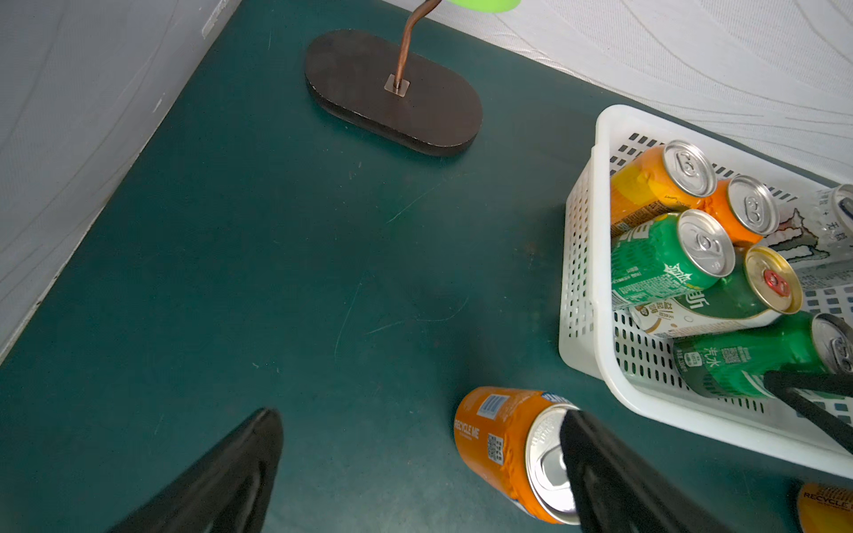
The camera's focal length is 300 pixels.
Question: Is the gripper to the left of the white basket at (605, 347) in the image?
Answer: Yes

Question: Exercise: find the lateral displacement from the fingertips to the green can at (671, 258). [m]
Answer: The lateral move that lines the hand up with the green can at (671, 258) is 0.20 m right.

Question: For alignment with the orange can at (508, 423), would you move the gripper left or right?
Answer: To reach the orange can at (508, 423), the hand has to go right.

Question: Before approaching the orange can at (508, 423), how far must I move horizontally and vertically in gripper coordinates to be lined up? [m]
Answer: The in-plane displacement from the gripper axis to the orange can at (508, 423) amounts to 0.05 m right and 0.08 m down.

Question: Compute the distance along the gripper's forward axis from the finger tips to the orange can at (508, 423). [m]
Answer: For the fingertips to be even with the orange can at (508, 423), the arm must advance 0.06 m.

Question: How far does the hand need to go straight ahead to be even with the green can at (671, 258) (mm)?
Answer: The remaining forward travel before the fingers are even with the green can at (671, 258) is 147 mm.

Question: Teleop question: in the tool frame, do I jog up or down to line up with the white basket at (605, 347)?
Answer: In the end effector's frame, pointing straight at the white basket at (605, 347) requires the gripper to move down.

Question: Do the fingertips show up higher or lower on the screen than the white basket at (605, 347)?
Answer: The fingertips are lower in the photo.

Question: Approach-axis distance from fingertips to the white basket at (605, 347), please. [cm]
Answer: In the pointing direction, the distance still to close between the jaws and the white basket at (605, 347) is 10 cm.

